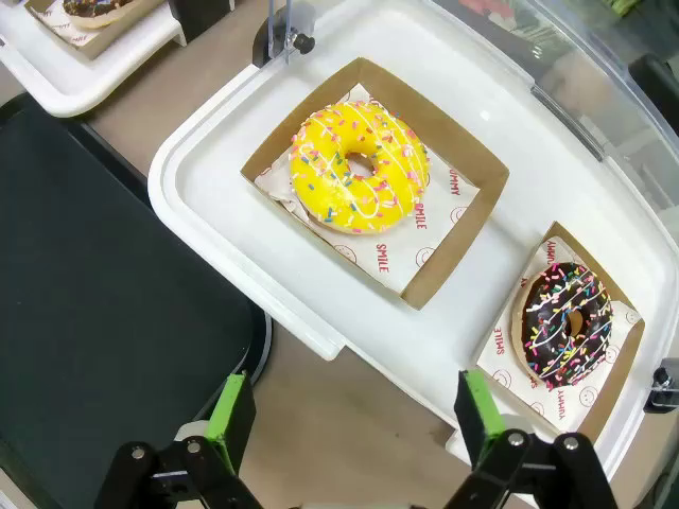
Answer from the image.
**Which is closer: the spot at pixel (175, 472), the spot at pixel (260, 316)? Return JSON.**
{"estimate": "spot at pixel (175, 472)"}

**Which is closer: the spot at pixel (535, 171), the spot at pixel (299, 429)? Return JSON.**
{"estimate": "spot at pixel (299, 429)"}

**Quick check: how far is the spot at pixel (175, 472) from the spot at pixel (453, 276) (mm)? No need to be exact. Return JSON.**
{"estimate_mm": 228}

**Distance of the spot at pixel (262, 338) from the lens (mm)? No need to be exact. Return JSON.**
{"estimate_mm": 237}

